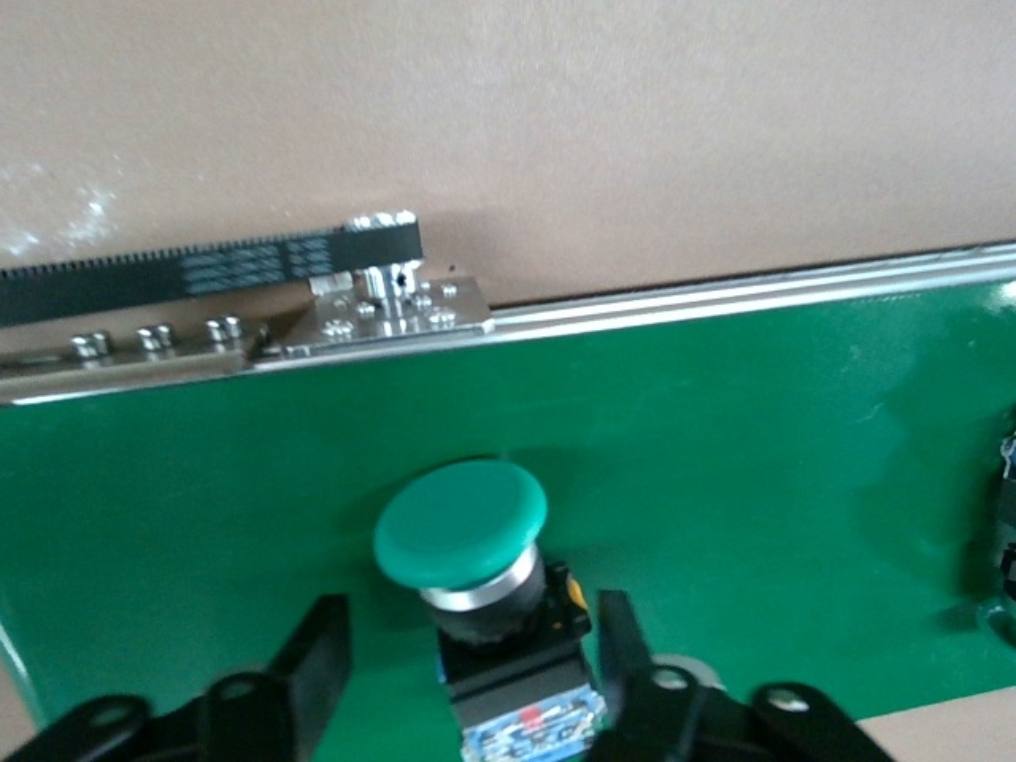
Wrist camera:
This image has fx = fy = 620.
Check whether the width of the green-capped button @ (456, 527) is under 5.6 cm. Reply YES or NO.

YES

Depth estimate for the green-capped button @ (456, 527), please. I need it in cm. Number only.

14.0

